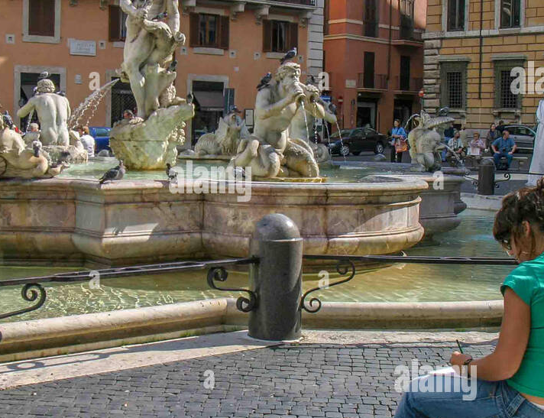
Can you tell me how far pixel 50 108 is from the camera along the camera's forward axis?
41.3 feet

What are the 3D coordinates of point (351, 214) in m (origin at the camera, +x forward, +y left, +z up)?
(9.18, -0.73, -0.05)

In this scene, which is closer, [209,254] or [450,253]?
[209,254]

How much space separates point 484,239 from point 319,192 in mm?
4171

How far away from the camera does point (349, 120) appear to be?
159 ft

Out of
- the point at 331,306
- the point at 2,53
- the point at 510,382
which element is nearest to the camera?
the point at 510,382

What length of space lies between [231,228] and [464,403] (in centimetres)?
541

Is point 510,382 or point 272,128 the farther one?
point 272,128

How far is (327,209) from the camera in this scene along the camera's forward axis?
29.7 feet

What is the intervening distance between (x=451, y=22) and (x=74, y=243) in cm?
3724

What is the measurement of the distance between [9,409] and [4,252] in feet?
14.1

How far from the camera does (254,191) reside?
8985mm

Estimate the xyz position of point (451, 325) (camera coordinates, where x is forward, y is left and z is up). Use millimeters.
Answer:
(7422, -1318, -857)

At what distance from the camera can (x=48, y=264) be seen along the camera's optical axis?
9.34 metres

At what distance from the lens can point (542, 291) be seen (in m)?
3.64

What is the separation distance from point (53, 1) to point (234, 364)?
30.0 m

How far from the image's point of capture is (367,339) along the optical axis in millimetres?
7001

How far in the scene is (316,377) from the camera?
5.99 m

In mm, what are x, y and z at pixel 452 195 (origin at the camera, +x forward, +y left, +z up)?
(12731, -2277, 173)

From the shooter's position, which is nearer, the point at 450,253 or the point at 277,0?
the point at 450,253

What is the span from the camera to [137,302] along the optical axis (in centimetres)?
785

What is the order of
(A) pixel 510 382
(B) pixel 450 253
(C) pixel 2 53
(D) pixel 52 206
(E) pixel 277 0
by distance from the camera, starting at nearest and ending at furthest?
(A) pixel 510 382 → (D) pixel 52 206 → (B) pixel 450 253 → (C) pixel 2 53 → (E) pixel 277 0

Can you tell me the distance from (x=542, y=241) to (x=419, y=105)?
48.2 meters
